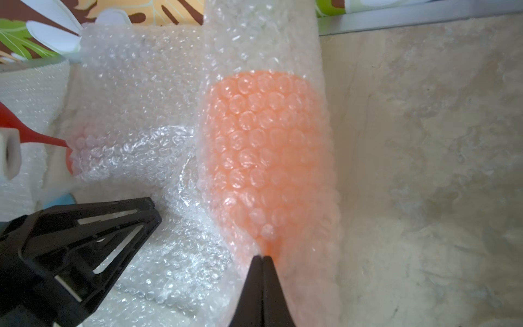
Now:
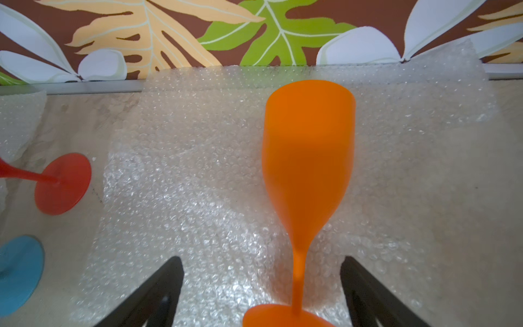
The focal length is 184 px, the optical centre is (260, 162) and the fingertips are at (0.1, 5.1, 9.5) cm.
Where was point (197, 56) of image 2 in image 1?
[198, 5]
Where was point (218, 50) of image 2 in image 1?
out of view
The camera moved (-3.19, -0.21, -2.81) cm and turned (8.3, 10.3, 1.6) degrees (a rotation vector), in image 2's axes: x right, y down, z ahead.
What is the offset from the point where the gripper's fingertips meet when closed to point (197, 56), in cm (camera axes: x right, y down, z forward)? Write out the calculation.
In image 1: (198, 5)
Lens distortion: small
Corrected for the turn = (198, 5) rotated by (-8.3, -10.3, -1.6) degrees = (163, 39)
Parallax in x = 163 - 197 = -34 px
Pixels from centre = 163 - 260 = -97 px
Depth = (focal length × move right - pixels from centre × move ahead) / parallax = (184 × (-3.19) - (-97) × (-2.81)) / (-34) = (-586.96 - 272.57) / (-34) = -859.53 / (-34) = 25.3 cm
Right of the camera ≈ -8.6 cm
Down from the camera ≈ -13.7 cm
Offset = (right, down, depth) - fingertips = (-8.6, -13.7, 25.3) - (0.1, 5.1, 9.5) = (-8.7, -18.8, 15.8) cm
Between the fingers? no
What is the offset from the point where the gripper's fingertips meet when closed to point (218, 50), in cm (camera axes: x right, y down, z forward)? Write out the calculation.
In image 1: out of view, so can't triangulate
Estimated depth ≈ 24.7 cm
Right of the camera ≈ -5.7 cm
Down from the camera ≈ -14.1 cm
Offset = (right, down, depth) - fingertips = (-5.7, -14.1, 24.7) - (0.1, 5.1, 9.5) = (-5.8, -19.2, 15.2) cm
Between the fingers? no
